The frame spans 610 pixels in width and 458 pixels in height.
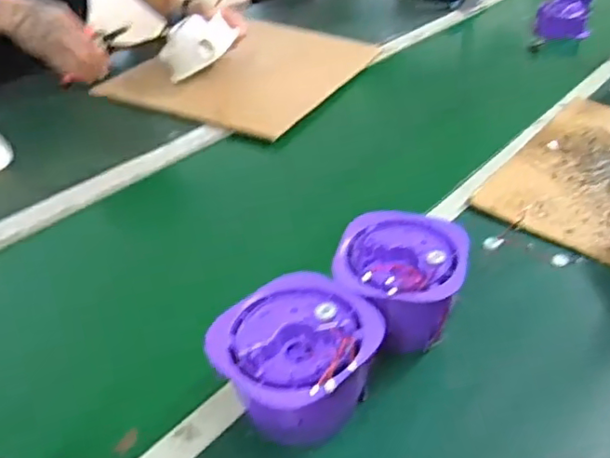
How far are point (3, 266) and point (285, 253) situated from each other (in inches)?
17.40

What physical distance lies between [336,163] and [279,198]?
0.414 feet

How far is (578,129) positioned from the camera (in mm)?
996

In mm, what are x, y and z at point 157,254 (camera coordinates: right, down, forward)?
(-252, 47, 1097)

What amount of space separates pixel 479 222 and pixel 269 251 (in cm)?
45.7

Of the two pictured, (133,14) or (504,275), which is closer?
(504,275)

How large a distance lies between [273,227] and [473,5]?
3.031ft

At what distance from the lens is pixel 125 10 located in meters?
1.491

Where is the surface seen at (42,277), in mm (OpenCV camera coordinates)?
(-409, 80, 1027)

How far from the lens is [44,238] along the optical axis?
1027 millimetres

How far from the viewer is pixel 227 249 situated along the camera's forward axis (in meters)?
1.121

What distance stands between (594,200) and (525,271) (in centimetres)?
19.0

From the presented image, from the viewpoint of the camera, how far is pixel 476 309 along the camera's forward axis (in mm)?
676

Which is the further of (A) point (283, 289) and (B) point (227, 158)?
(B) point (227, 158)

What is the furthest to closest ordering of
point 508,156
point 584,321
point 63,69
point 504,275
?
point 63,69 → point 508,156 → point 504,275 → point 584,321

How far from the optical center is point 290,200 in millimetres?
1117

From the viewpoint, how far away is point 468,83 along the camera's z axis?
6.049 ft

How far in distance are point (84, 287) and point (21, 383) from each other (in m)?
0.171

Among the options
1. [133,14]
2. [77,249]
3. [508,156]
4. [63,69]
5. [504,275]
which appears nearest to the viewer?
[504,275]

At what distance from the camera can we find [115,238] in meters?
1.072

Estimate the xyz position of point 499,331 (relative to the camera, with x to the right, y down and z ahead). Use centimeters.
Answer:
(23.2, 12.3, 64.8)

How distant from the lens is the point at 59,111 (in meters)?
1.064

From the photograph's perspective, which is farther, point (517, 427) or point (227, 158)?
point (227, 158)
